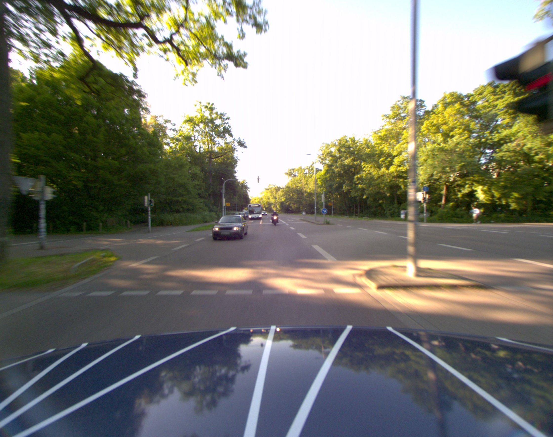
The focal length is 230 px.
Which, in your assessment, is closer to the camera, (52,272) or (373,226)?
(52,272)

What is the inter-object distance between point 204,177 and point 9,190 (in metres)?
40.6

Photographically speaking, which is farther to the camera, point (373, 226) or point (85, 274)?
point (373, 226)

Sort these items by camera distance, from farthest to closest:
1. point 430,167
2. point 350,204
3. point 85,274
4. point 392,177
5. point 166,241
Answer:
point 350,204 → point 392,177 → point 430,167 → point 166,241 → point 85,274

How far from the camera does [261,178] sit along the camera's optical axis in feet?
82.3

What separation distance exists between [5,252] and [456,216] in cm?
3200

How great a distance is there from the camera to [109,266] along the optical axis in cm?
711

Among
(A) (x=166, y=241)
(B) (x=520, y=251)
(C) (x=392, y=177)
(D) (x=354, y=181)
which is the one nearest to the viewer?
(B) (x=520, y=251)

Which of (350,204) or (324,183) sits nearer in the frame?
(350,204)

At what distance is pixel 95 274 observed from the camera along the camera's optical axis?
6.19 metres

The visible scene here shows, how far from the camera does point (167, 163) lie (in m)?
28.1

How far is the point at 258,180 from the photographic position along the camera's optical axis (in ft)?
83.1

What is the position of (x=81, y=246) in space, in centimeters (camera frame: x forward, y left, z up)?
(1178, 1028, -148)

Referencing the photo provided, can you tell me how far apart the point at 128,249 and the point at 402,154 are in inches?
1408

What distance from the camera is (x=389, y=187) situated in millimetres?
29631

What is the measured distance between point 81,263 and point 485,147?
35626 millimetres

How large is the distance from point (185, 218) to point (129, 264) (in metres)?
20.2

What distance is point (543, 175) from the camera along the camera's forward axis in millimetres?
24217

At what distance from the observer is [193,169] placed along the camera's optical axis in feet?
133

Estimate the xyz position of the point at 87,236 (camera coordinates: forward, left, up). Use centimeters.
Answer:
(1669, 1417, -137)

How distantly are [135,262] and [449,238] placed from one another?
49.3 ft

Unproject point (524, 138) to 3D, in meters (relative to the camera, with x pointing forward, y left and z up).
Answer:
(22.37, -24.35, 7.85)

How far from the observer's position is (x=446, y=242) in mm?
10765
